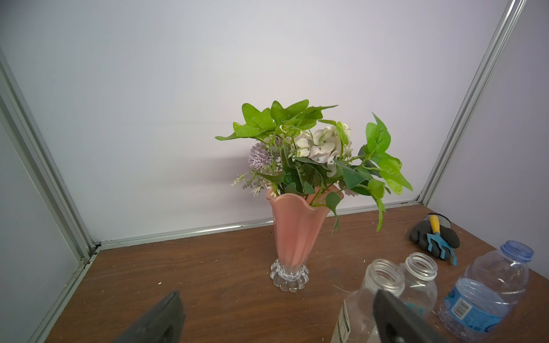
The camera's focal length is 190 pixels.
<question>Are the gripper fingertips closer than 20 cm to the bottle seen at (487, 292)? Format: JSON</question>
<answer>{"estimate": false}</answer>
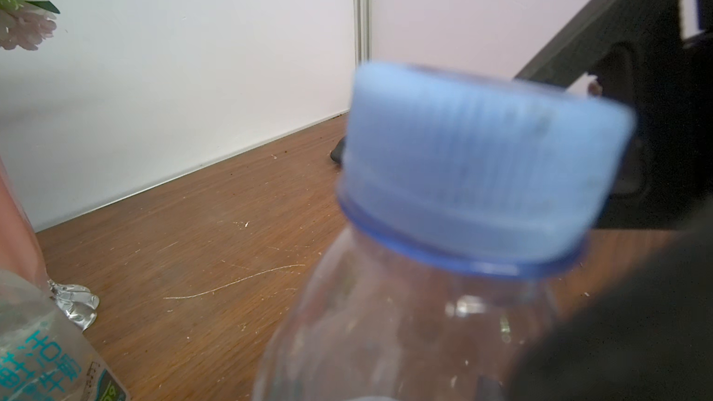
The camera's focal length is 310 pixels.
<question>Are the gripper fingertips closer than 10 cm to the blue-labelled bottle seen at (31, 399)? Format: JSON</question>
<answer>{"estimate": false}</answer>
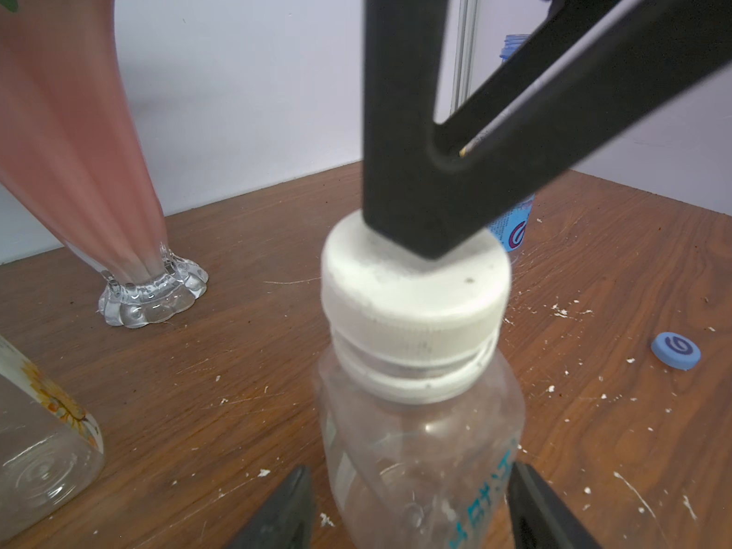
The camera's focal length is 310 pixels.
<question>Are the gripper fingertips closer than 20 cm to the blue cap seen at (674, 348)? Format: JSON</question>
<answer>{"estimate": false}</answer>
